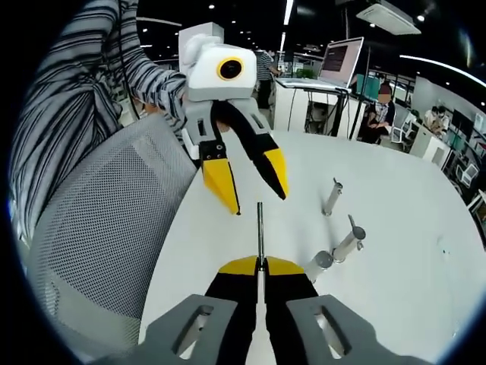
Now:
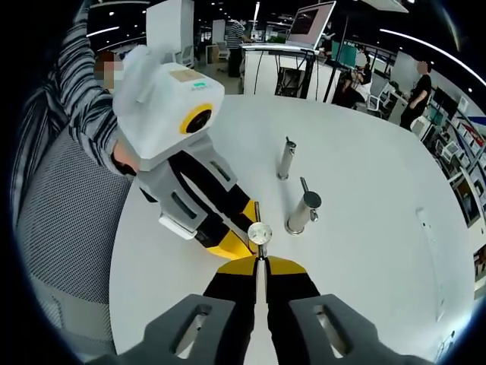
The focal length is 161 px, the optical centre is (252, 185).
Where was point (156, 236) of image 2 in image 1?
[208, 259]
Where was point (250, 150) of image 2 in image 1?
[296, 186]
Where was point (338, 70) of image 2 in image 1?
[363, 103]
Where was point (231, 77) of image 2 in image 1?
[261, 109]
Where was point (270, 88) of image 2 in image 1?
[301, 123]
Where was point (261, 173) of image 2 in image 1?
[308, 209]
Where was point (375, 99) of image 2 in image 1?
[398, 131]
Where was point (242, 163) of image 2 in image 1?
[291, 198]
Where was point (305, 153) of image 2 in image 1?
[344, 191]
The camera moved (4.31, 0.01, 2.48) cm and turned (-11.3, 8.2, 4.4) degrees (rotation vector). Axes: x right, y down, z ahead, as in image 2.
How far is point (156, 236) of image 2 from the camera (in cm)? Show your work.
In image 1: (208, 259)
Lens distortion: too large to triangulate
Depth ~ 17.2 cm
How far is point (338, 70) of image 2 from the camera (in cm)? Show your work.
In image 1: (363, 103)
Lens distortion: too large to triangulate
Depth ~ 136.3 cm
